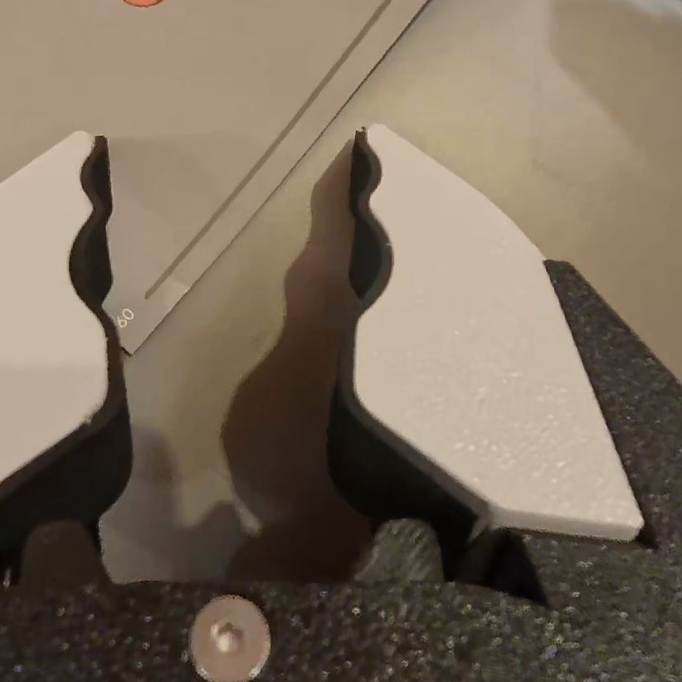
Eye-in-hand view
the surface at (214, 126)/the surface at (595, 436) farther from lens ... surface at (214, 126)
estimated 3D distance, the surface at (3, 466) to the surface at (79, 302) (centimeters) ... 2.3
Distance (the surface at (595, 436), the surface at (666, 305)) (centimeters) ... 8.6
farthest of the surface at (666, 305) and the surface at (107, 406) ... surface at (666, 305)
